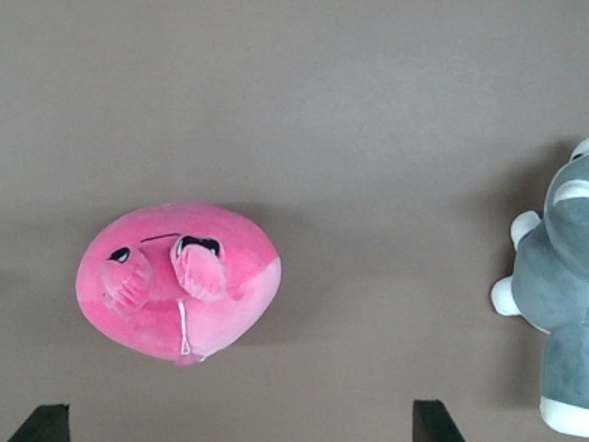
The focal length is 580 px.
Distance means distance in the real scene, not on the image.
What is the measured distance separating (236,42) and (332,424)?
425 millimetres

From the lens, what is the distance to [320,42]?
0.598m

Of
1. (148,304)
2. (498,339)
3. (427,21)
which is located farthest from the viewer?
(498,339)

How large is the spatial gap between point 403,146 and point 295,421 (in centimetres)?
32.2

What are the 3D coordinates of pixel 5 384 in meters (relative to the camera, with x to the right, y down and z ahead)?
(-0.325, 0.183, 0.647)

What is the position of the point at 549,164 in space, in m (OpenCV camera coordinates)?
(0.266, -0.059, 0.612)

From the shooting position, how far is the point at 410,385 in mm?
642

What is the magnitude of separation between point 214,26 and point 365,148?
0.203 meters

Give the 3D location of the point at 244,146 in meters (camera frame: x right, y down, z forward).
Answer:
(-0.053, -0.079, 0.612)

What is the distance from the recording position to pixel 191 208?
1.758 feet

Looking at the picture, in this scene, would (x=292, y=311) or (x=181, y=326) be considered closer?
(x=181, y=326)

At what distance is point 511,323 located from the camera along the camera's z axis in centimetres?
63.3

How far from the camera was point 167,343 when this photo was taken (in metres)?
0.457

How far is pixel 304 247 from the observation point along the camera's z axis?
0.625m

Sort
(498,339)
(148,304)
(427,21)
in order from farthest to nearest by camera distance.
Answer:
(498,339) > (427,21) > (148,304)

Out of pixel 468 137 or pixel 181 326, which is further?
pixel 468 137

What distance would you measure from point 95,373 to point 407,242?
372 mm

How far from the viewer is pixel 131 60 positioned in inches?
23.70

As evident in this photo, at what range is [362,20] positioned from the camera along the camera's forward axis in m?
0.595

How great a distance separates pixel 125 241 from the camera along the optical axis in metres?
0.467

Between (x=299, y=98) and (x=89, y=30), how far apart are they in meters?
0.233

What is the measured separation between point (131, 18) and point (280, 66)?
0.538 feet

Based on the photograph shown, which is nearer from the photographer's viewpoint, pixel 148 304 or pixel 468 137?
pixel 148 304
